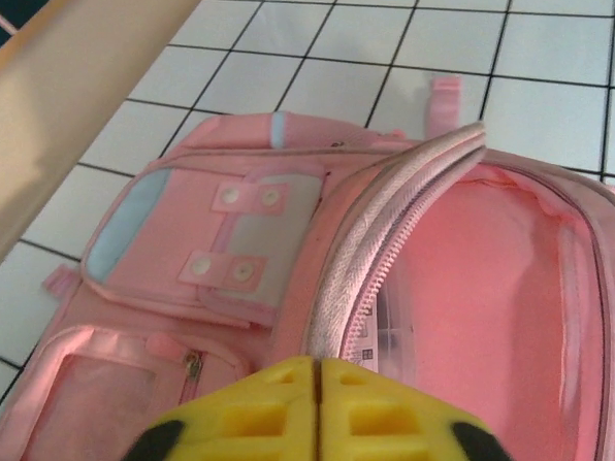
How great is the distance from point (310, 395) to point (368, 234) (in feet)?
0.16

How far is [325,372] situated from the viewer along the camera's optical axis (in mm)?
82

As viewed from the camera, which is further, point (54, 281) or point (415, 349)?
point (54, 281)

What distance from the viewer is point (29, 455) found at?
27.0 cm

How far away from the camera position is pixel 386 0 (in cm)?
49.1

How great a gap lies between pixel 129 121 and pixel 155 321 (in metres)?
0.28

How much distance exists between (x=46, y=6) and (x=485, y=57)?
1.472 feet

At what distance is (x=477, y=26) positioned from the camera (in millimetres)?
437

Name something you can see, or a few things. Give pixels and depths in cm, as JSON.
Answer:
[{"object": "wooden wall", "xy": [63, 96], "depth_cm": 44.5}]

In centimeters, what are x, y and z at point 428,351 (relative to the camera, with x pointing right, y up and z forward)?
(6.3, -6.3, 21.2)

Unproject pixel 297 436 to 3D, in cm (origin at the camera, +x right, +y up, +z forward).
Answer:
(-0.1, -3.1, 6.1)

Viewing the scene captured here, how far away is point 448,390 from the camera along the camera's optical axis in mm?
206

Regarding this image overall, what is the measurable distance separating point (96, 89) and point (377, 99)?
327 millimetres

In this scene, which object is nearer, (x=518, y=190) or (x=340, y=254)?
(x=340, y=254)

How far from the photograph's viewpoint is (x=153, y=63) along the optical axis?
0.52 meters

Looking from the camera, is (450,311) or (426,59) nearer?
(450,311)

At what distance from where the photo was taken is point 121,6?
483mm

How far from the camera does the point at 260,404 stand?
0.234ft
